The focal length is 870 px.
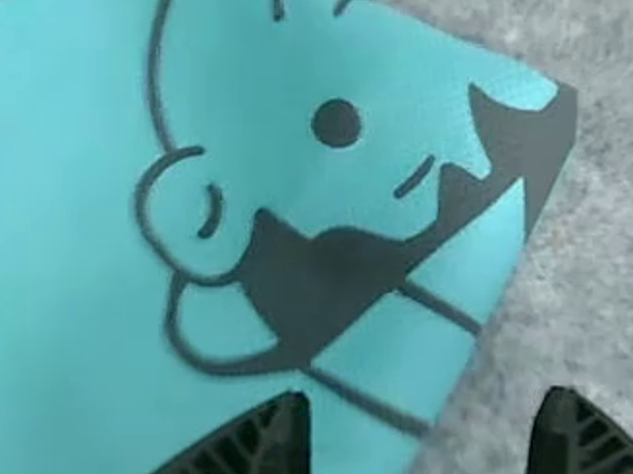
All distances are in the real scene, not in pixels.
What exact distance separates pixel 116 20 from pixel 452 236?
0.083 metres

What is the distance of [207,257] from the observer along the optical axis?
0.578 feet

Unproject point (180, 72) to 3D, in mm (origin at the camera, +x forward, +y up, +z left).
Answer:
(185, 34, 28)

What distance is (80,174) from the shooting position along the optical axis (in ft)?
0.595

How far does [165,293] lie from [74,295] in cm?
1.8

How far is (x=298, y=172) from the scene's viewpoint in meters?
0.181

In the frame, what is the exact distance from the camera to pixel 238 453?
0.115 metres

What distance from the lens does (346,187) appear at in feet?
0.590

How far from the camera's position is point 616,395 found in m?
0.174

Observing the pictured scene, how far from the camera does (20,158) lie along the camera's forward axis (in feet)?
0.602

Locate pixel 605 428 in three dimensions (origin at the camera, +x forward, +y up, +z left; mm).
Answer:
(112, -25, -38)

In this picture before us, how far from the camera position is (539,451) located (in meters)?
0.119

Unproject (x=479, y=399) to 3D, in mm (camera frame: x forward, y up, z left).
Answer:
(180, -34, -34)

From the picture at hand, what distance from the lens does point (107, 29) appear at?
0.188m

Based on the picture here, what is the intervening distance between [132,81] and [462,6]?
8.3cm

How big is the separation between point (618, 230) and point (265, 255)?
77 mm

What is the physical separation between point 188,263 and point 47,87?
48 mm
